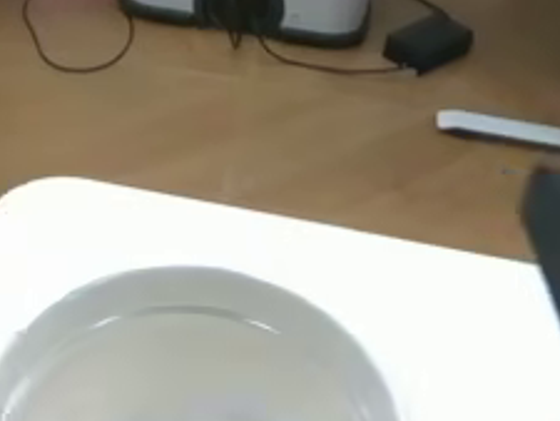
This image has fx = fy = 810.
nearer of the spot at pixel <441, 185> and the spot at pixel <150, 260> = spot at pixel <150, 260>
the spot at pixel <177, 48> depth estimate (m) = 1.78
lens-to-spot at pixel <489, 88> distance (m) = 1.83
the spot at pixel <282, 140> camera range (m) = 1.57
range to the spot at pixel <396, 43> (m) = 1.82
dist the spot at pixel <441, 185> to the spot at pixel <282, 140> (m) = 0.31
3D dist the spot at pixel <489, 88> to the spot at pixel <523, 320> (m) = 1.60
